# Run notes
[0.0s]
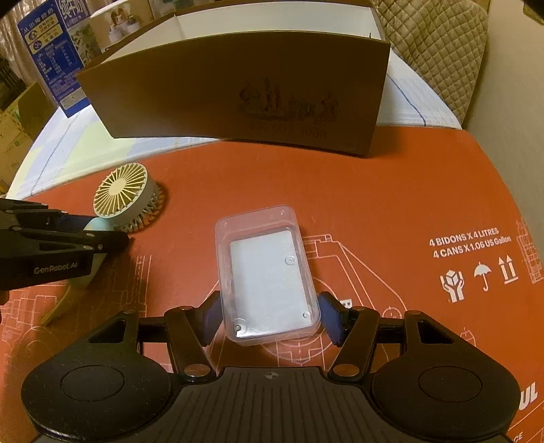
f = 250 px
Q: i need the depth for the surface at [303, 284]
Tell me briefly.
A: I'd estimate 140 millimetres.
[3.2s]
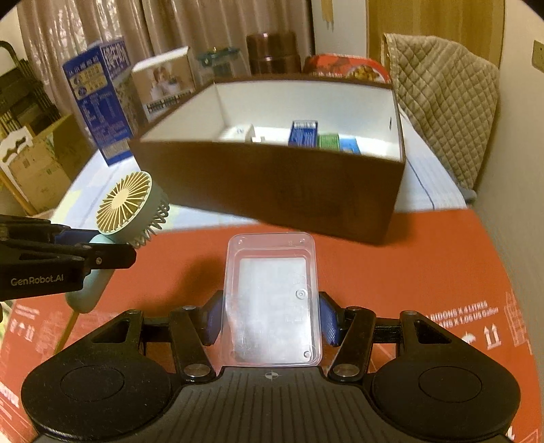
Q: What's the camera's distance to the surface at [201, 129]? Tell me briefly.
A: Its depth is about 441 millimetres.
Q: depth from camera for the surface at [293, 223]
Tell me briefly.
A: Close to 307 millimetres.
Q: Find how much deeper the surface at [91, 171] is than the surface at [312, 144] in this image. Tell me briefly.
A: 188 millimetres more distance.
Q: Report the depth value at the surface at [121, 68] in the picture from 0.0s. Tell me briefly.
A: About 183 millimetres.
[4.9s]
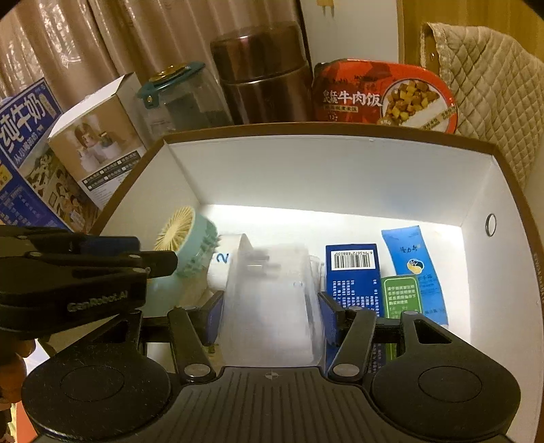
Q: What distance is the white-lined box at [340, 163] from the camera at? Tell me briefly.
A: Estimated at 221 millimetres.
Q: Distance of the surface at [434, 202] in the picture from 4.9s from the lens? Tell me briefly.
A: Its depth is about 219 millimetres.
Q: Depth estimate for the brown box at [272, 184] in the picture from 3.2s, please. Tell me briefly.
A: It's 266 millimetres away.
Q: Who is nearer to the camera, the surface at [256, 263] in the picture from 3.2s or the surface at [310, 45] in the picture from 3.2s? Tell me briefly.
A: The surface at [256, 263] in the picture from 3.2s.
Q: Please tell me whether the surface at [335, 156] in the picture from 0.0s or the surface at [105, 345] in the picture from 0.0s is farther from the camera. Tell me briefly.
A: The surface at [335, 156] in the picture from 0.0s is further.
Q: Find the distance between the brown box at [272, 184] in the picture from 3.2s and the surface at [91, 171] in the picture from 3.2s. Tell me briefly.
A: Approximately 518 millimetres.
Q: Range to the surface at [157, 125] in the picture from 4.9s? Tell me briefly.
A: 289 millimetres from the camera.
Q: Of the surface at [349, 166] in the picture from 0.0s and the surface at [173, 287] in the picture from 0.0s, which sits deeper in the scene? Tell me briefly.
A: The surface at [349, 166] in the picture from 0.0s is deeper.
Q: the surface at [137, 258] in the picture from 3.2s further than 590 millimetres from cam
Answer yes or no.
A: no
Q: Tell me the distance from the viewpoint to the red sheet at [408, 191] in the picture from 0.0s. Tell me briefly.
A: About 205 millimetres from the camera.
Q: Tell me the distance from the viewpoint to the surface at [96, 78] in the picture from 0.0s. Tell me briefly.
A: Somewhere near 196 millimetres.
